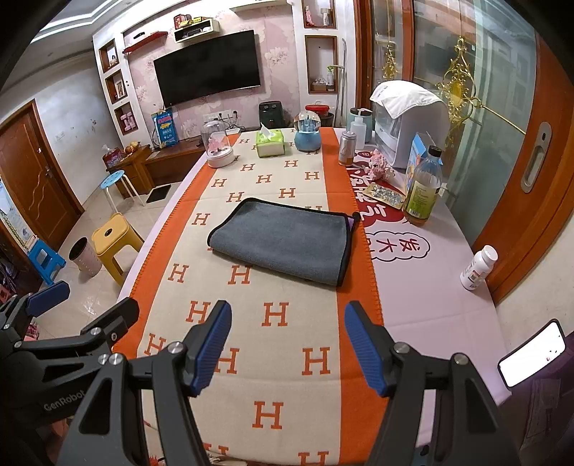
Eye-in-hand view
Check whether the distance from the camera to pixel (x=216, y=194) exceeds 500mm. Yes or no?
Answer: Yes.
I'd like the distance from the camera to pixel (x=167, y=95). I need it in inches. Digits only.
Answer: 65.8
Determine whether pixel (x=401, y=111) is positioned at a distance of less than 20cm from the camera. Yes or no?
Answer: No.
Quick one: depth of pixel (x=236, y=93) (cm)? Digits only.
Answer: 178.7
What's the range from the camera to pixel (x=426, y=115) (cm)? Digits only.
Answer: 46.7
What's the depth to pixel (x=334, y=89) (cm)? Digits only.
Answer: 168.0
